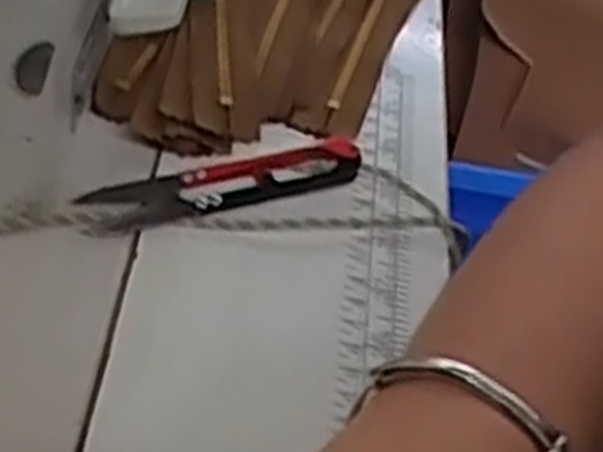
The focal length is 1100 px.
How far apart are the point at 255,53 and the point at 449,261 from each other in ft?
0.392

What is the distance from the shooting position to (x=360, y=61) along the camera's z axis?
17.78 inches

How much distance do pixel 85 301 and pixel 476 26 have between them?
32.1cm

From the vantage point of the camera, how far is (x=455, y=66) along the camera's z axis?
2.046 ft

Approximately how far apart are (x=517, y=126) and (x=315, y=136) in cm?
24.8

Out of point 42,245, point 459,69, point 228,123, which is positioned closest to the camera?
point 42,245

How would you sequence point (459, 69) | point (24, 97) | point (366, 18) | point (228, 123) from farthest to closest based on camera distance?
point (459, 69), point (366, 18), point (228, 123), point (24, 97)

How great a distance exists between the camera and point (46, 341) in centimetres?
34.5

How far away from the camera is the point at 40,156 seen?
0.362 metres

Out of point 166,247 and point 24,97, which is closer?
point 24,97

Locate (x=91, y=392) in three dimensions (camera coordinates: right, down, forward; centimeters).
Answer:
(-6.4, 5.0, 33.4)

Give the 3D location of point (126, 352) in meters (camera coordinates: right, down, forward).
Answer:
(-0.055, 0.040, 0.345)

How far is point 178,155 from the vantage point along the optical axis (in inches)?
15.92

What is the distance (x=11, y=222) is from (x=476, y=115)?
1.134 ft

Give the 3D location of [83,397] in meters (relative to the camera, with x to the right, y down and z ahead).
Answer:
(-0.066, 0.052, 0.333)

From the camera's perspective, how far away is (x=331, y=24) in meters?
0.463

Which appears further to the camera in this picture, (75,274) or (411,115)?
(411,115)

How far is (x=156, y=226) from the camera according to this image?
38.0 cm

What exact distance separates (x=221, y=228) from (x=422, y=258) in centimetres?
7.2

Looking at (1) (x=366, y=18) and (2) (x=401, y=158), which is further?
(1) (x=366, y=18)

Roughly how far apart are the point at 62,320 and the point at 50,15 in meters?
0.097

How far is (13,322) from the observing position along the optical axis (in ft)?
1.144

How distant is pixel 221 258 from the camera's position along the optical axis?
37.8 cm
